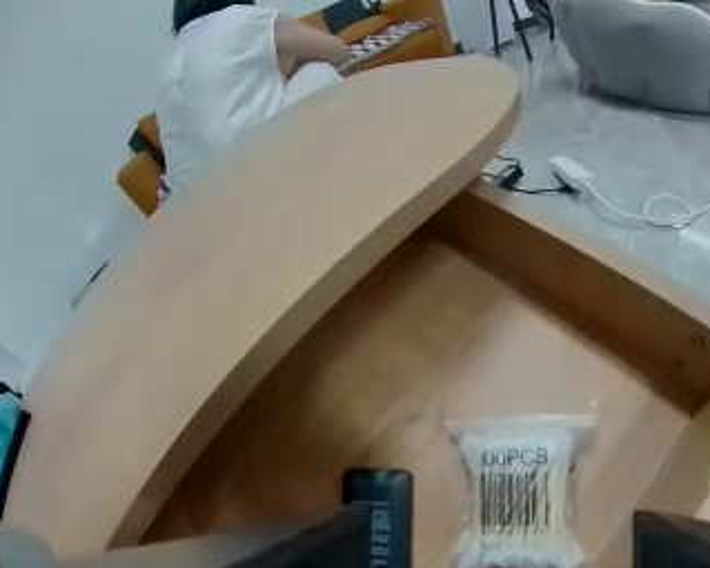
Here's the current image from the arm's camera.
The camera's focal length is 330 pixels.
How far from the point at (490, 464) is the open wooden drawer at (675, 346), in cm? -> 12.7
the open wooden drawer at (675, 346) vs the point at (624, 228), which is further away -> point at (624, 228)
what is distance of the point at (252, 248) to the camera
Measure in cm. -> 22.0
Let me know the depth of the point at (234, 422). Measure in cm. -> 27.0
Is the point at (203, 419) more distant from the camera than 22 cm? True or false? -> False
